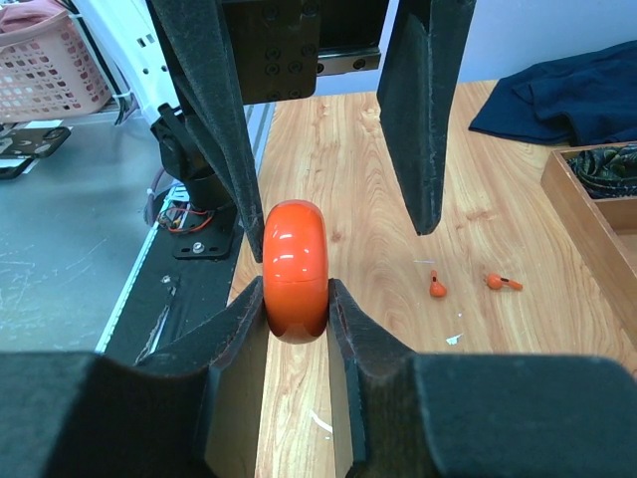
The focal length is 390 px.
the glossy orange round charging case end-to-end length ... 5 cm.
the glossy orange round charging case width, estimated ... 2 cm.
depth to the glossy orange round charging case ... 12 cm.
camera range to the small orange earbud at (436, 289) ... 38 cm.
range the small orange earbud at (436, 289) to the glossy orange round charging case at (295, 243) ... 29 cm.
